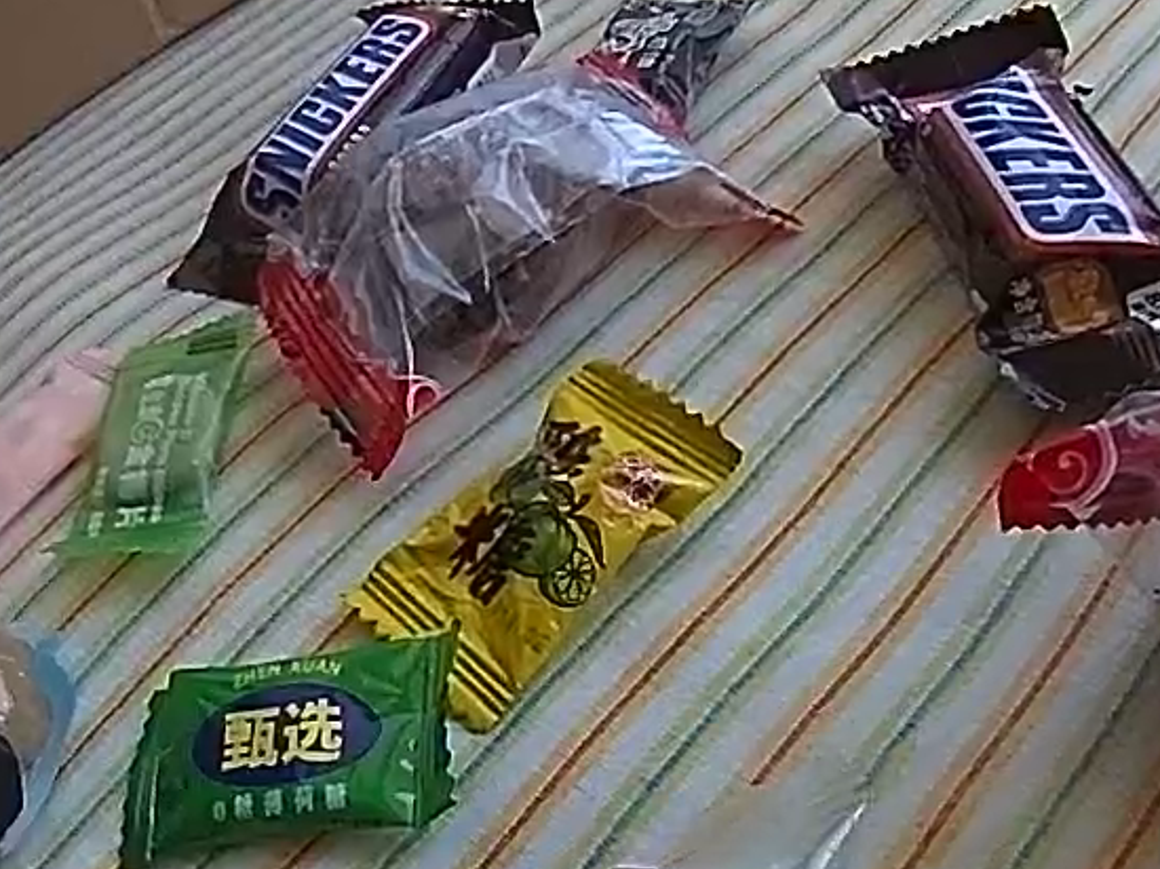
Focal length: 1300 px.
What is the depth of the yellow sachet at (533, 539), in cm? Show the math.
Physical size ≈ 4.1 cm
Endpoints: (449, 629), (670, 396)
Size in the image = √((670 - 449)² + (629 - 396)²) = 321 px
Depth = focal length · physical size / size in the image = 1300 · 4.1 / 321 = 16.6 cm
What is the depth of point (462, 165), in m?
0.17
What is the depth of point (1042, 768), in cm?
13.8
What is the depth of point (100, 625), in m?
0.16
